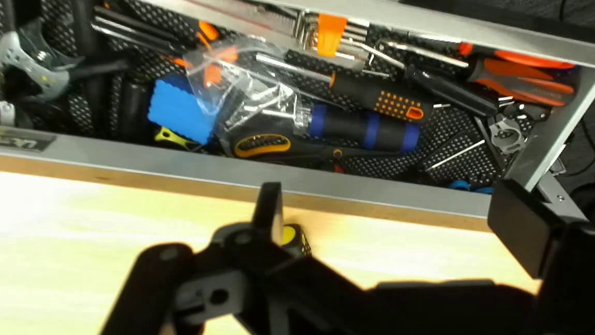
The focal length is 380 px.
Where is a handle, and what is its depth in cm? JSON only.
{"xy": [383, 96], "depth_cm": 43.7}
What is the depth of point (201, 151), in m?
0.436
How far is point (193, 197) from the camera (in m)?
0.342
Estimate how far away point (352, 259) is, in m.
0.402
